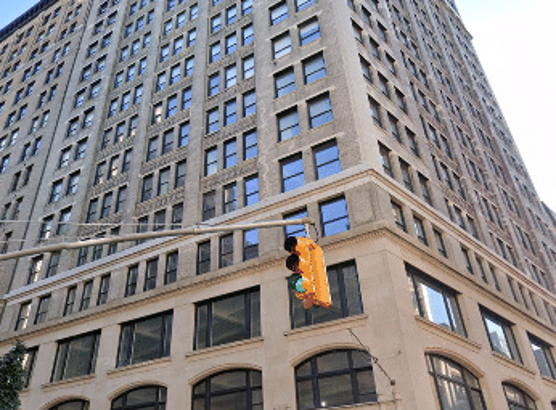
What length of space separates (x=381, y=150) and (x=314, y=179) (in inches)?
168

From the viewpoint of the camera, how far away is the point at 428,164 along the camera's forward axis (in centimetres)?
3566

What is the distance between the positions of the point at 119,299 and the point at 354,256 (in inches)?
578

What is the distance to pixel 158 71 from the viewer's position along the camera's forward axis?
143 feet

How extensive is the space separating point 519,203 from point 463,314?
81.9 feet

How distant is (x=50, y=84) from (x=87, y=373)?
34743 millimetres

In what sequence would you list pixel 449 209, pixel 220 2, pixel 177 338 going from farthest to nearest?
1. pixel 220 2
2. pixel 449 209
3. pixel 177 338

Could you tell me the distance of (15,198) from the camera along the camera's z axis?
46.9 m

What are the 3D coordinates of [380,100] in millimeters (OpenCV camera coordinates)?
(5973, -6290, 33333)

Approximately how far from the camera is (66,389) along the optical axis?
31.5 m

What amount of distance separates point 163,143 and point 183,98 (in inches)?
152

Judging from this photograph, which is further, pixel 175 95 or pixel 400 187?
pixel 175 95

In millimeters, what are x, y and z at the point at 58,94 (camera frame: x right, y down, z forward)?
(-21753, -10991, 52566)

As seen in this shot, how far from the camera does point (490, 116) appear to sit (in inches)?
2283

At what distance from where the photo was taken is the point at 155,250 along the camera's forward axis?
3296 centimetres

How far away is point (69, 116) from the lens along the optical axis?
48726 millimetres

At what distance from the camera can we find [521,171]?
58.5 metres

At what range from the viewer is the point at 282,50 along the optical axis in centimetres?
3601

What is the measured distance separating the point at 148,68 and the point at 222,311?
79.8 ft

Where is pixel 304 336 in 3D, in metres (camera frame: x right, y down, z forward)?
(1.06, 5.62, 25.18)

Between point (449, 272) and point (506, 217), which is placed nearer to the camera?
point (449, 272)

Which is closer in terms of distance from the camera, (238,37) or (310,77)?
(310,77)

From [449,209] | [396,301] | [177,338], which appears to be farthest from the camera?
[449,209]
